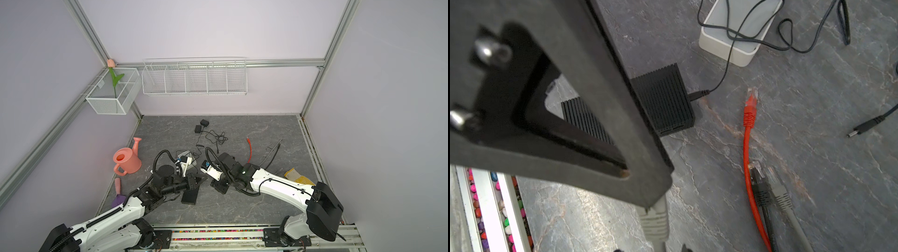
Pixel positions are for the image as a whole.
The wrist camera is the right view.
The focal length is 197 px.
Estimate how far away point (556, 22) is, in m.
0.045
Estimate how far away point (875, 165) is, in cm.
21.0
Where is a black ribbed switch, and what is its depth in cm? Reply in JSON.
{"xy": [667, 101], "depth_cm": 21.6}
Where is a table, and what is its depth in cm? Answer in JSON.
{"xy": [778, 229], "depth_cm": 20.6}
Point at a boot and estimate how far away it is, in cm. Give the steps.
Position in the image: (654, 226)
Edge pixels: (639, 224), (668, 218)
Span in pixels = √((668 - 639)² + (224 - 218)²) = 30 px
True span ≈ 1.2 cm
Depth = focal length · true span / span in pixels = 197 · 1.2 / 30 = 7.9 cm
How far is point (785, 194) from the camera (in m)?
0.203
